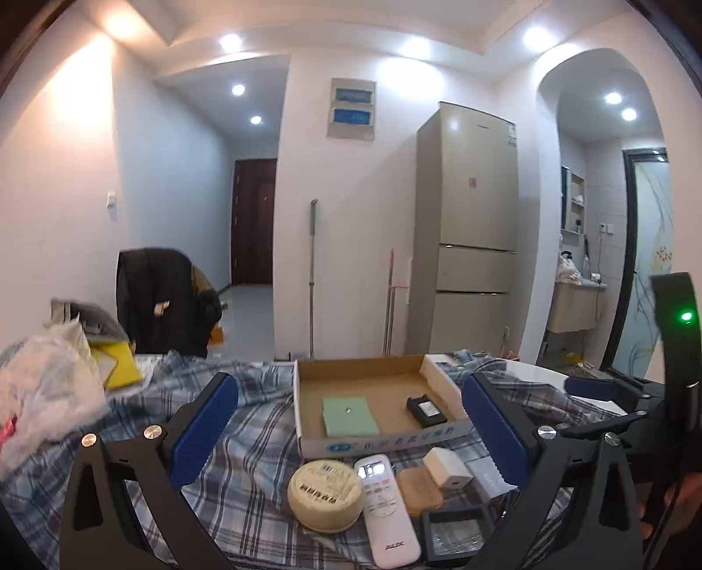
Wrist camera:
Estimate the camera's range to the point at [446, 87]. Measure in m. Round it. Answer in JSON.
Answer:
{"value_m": 1.53}
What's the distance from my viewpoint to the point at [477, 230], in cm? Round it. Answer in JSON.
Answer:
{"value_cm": 131}
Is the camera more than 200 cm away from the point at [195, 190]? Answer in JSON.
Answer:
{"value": true}
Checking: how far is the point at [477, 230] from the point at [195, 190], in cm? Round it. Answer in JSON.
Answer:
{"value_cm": 302}
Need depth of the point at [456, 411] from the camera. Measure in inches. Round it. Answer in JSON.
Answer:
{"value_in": 14}
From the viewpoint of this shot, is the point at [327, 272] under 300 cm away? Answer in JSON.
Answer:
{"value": true}
